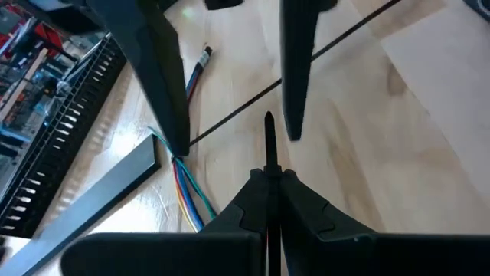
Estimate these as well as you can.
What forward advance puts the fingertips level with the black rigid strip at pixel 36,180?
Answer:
9.7 in in the pointing direction.
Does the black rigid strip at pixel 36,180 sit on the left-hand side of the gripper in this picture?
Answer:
Yes
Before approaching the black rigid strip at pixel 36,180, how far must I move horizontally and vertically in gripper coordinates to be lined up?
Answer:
It's 13.6 in to the left and 5.4 in down in the gripper's frame.
